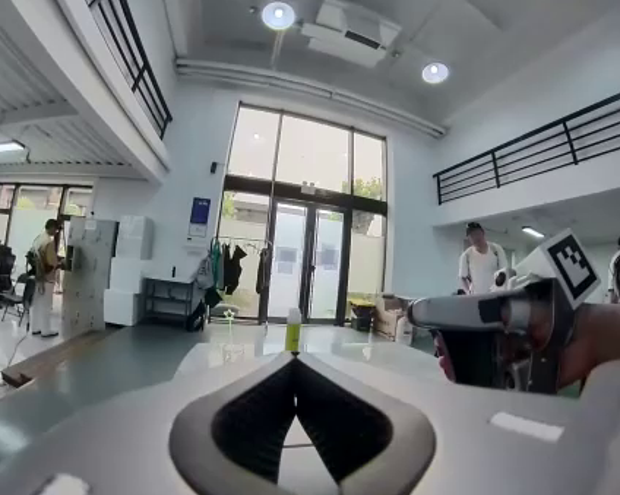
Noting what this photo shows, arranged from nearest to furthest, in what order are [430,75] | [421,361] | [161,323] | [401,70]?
[421,361], [161,323], [430,75], [401,70]

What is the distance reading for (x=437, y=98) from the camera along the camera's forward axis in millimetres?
4583

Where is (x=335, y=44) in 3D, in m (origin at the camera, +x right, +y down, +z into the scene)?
(0.543, -3.696, 3.154)

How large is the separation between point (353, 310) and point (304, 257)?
4.663 feet

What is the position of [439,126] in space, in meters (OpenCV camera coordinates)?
(3.289, -3.008, 4.739)

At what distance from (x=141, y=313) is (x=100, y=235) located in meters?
1.373

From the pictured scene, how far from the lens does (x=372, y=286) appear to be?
4664mm

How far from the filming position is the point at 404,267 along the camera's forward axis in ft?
15.039

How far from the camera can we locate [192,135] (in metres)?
3.470

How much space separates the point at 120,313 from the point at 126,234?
1.200 metres

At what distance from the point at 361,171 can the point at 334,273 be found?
2392 mm

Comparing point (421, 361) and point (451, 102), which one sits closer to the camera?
point (421, 361)

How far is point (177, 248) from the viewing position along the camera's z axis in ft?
10.779

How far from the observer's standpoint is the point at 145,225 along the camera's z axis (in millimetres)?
2853

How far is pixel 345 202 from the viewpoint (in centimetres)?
457.3

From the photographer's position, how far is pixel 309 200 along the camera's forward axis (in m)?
4.330

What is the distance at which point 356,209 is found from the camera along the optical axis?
4635 mm

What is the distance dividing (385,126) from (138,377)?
6.214m

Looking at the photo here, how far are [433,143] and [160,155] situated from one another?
6.209 metres

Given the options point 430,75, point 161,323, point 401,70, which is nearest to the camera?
point 161,323

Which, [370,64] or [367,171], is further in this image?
[367,171]

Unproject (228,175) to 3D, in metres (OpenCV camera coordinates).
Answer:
(-1.520, -1.362, 3.866)
